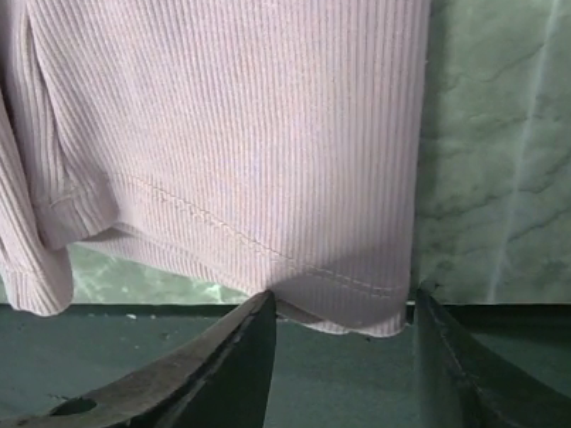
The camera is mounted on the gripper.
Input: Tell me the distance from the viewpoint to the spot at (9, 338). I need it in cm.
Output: About 30.4 cm
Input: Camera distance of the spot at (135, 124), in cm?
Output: About 14.0 cm
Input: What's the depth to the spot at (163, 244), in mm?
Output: About 167 mm
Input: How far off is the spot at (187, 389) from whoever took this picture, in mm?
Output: About 87 mm
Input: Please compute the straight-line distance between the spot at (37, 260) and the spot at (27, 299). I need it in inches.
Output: About 0.7 in
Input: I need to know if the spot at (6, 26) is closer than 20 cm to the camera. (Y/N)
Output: Y
